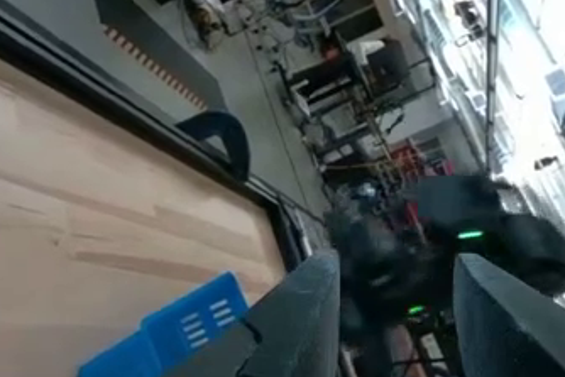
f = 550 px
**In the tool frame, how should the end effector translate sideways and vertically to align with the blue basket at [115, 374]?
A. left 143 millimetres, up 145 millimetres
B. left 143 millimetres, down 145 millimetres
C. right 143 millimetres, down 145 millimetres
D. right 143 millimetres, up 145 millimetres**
B

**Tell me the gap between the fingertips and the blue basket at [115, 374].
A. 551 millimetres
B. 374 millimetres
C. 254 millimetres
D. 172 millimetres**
C

